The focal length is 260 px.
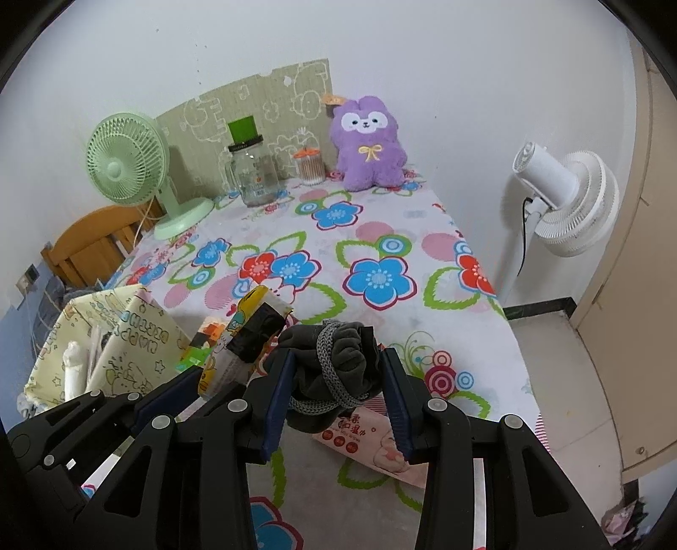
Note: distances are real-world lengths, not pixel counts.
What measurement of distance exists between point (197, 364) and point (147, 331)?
57mm

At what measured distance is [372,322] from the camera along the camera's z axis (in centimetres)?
24.8

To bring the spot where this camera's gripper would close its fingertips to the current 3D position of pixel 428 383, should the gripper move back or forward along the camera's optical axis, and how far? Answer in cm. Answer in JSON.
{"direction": "forward", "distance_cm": 6.3}

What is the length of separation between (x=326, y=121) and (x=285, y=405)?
591 millimetres

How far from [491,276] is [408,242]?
657mm

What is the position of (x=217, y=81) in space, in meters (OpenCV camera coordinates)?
(-0.275, -0.484, 0.409)

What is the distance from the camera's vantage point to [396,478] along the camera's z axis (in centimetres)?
14.3

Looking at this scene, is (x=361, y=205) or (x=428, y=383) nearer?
(x=428, y=383)

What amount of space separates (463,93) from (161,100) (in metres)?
0.740

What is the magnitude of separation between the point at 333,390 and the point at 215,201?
0.638 metres

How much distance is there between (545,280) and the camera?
82.9cm

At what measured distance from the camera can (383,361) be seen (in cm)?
10.8

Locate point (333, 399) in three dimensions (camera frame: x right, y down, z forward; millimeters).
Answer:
(-1, 49, 110)

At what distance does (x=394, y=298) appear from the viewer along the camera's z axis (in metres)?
0.265

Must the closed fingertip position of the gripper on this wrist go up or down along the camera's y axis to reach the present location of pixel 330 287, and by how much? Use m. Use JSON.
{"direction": "up", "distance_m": 0.039}

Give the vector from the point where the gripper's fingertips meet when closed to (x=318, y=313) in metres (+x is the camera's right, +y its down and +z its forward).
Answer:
(-0.019, -0.012, 0.138)

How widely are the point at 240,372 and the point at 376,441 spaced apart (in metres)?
0.105

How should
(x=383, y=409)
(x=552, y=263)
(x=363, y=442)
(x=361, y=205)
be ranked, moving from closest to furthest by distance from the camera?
(x=363, y=442)
(x=383, y=409)
(x=361, y=205)
(x=552, y=263)

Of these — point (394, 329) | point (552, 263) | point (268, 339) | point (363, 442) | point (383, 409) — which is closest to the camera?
point (268, 339)

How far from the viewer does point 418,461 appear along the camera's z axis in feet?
0.211

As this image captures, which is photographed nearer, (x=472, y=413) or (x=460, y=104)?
(x=472, y=413)

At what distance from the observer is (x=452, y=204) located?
24.94 inches

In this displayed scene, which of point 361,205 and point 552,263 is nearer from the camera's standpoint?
point 361,205

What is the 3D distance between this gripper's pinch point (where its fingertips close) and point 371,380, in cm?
2.5

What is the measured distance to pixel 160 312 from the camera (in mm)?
211

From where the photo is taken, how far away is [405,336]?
0.230 m

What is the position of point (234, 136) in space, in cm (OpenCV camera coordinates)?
(-19.5, -29.4, 40.9)
